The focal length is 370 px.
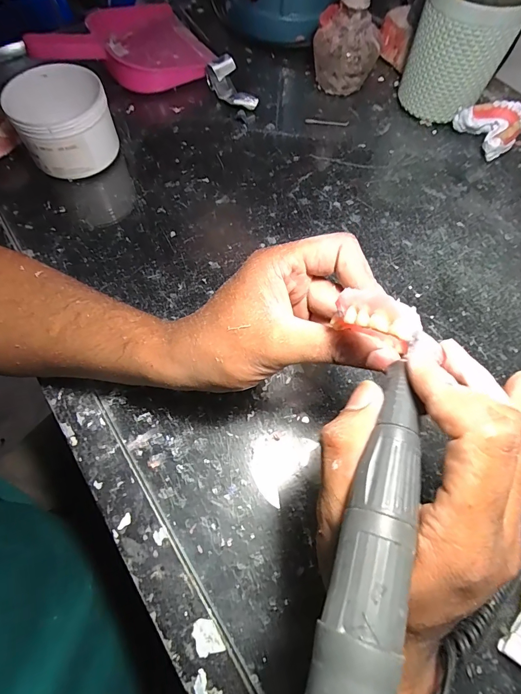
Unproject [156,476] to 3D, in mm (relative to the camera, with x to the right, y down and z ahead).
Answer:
(-76, 94, 261)

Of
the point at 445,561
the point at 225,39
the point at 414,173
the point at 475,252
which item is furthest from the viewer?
the point at 225,39

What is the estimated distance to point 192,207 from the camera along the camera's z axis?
376mm

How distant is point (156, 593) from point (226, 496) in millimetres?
73

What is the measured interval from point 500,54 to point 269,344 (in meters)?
0.40

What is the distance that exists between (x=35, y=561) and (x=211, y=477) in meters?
0.17

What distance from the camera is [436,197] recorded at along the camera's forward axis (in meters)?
0.39

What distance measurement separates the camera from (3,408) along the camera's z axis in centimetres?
105.5

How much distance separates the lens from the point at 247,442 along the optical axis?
0.27 metres

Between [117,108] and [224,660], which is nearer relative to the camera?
[224,660]

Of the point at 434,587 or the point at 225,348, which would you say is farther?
the point at 225,348

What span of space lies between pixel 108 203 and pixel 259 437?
0.28 m

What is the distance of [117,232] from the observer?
354 millimetres

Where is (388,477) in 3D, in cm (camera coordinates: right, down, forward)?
(4.9, 5.1, 14.4)

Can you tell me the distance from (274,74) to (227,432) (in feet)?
1.50

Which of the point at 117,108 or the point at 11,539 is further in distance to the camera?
the point at 117,108

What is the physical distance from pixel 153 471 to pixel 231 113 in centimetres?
40.1

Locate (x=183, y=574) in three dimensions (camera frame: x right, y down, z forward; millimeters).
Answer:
(-51, 150, 236)

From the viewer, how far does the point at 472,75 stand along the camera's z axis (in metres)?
0.39

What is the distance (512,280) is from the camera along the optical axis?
353 millimetres

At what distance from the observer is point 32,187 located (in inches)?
15.55

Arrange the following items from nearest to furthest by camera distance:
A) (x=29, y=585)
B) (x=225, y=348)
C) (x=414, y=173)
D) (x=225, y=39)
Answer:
(x=225, y=348)
(x=29, y=585)
(x=414, y=173)
(x=225, y=39)

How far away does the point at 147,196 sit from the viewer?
376 mm
